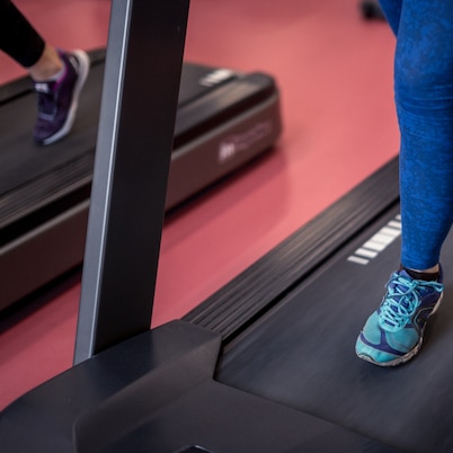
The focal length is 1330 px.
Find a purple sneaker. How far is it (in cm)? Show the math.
Location: (60, 98)
Edges: (42, 144), (79, 50)
Size in pixels = sqrt((79 - 42)^2 + (144 - 50)^2) = 101 px
Physical size ≈ 23.5 cm
Distance = focal length * physical size / size in pixels = 1330 * 23.5 / 101 = 309.5 cm
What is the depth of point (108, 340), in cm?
234.3
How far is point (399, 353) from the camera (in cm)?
235.3
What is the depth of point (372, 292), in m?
2.577
